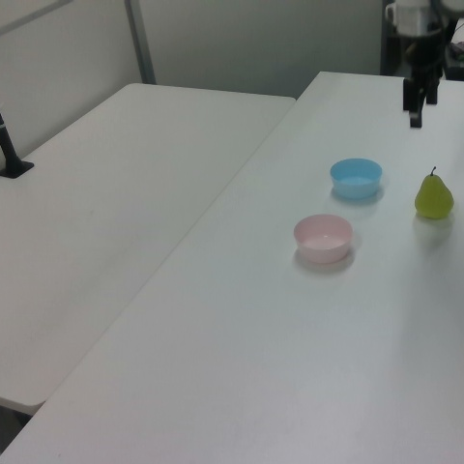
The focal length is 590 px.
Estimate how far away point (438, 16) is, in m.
0.974
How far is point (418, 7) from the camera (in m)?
0.962
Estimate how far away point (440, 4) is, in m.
0.869
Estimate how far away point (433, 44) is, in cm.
100.8
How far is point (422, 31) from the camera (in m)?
0.986
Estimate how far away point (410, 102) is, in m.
1.061
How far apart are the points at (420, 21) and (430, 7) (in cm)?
2.8
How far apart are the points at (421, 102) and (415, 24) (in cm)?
14.1
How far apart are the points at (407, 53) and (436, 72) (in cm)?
8.1
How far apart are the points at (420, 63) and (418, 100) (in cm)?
6.3
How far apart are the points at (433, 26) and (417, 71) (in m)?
0.085
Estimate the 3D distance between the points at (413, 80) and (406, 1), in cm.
13.0
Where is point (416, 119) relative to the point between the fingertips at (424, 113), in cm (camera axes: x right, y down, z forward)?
-2.7, 2.0, -4.9
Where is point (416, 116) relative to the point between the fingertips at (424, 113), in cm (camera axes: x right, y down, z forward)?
-2.8, 1.6, -5.2
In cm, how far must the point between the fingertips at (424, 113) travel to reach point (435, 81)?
6.2
